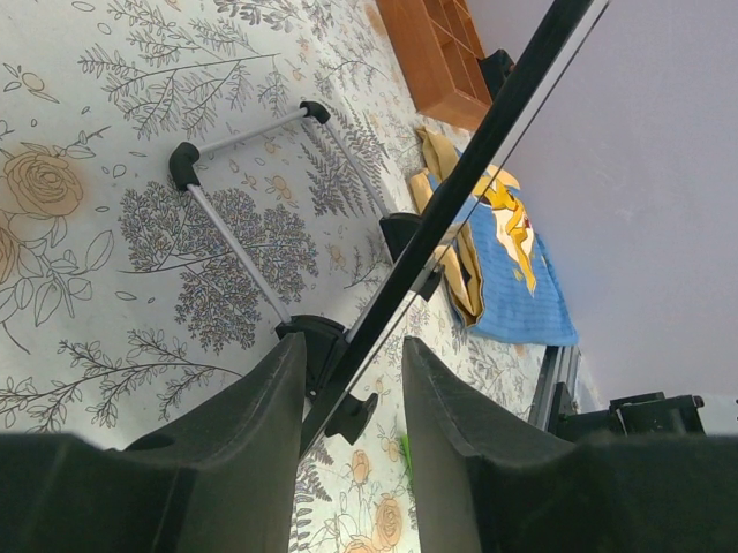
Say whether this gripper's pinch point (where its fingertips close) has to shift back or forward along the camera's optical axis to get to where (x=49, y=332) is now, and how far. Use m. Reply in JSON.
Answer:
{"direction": "forward", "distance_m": 0.020}

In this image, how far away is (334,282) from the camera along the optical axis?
32.3 centimetres

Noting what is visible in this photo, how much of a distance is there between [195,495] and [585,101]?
84.9 cm

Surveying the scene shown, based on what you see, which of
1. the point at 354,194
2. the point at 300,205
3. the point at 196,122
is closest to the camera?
the point at 196,122

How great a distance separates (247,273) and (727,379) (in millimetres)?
872

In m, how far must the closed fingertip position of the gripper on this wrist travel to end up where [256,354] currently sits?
0.111

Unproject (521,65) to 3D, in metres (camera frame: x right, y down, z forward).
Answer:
(0.028, -0.039, 0.092)

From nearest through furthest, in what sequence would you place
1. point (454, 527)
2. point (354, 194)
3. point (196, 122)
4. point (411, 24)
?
point (454, 527) → point (196, 122) → point (354, 194) → point (411, 24)

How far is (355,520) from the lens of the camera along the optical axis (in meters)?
0.266

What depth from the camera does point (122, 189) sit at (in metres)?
0.212

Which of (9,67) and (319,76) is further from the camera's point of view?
(319,76)

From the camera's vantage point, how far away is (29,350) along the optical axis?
0.531 ft

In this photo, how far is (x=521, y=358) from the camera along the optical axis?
60.1cm

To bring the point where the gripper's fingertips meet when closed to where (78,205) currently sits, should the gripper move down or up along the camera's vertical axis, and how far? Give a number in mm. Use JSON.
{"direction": "up", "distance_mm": 48}

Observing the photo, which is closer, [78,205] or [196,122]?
[78,205]

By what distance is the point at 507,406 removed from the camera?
1.682 ft

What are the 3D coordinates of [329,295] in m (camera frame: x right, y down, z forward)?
(-0.025, 0.012, 0.312)

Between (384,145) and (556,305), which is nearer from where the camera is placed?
(384,145)

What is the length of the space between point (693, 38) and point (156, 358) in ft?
2.666

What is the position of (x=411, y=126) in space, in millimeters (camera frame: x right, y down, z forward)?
(45, -161, 533)

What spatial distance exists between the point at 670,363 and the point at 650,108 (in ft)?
1.382

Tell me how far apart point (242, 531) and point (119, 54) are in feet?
0.788

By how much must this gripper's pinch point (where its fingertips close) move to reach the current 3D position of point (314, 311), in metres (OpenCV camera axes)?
(-0.029, 0.001, 0.146)

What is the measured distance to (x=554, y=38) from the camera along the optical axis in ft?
0.289

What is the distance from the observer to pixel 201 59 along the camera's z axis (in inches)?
11.08

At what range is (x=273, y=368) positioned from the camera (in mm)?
110

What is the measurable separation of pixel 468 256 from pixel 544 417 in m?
0.243
